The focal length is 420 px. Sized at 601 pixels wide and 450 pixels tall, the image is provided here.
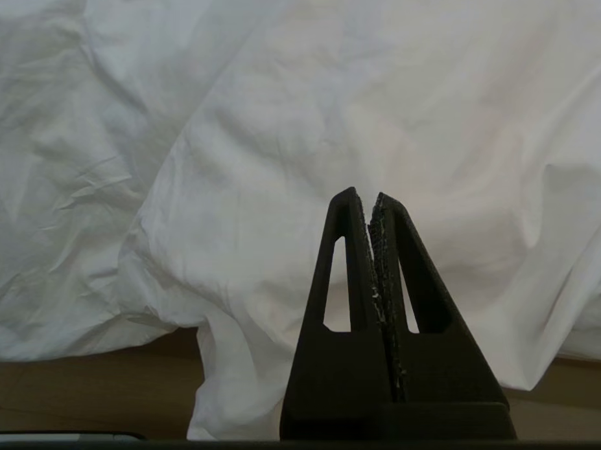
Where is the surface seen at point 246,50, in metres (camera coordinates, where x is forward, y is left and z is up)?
(0.248, 0.031, 0.102)

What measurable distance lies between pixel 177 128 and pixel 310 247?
0.529ft

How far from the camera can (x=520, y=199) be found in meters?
0.216

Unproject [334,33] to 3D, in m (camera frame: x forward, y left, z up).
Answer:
(0.231, -0.019, 0.106)

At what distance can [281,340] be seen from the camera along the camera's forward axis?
0.595 feet

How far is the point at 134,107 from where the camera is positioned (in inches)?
12.59

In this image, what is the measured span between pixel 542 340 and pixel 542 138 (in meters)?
0.118

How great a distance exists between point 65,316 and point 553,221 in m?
0.422

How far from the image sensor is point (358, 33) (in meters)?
0.226

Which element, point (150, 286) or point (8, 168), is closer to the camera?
point (150, 286)

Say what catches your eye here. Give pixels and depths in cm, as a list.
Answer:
- duvet [311,106]: 22.2 cm

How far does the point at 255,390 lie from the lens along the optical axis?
198 millimetres

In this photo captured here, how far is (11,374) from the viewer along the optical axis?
0.806 m

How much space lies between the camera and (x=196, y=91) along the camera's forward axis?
289mm

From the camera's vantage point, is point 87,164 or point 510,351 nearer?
point 510,351

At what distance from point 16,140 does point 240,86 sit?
235 millimetres

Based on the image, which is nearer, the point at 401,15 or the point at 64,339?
the point at 401,15

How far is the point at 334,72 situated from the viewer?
0.224 meters
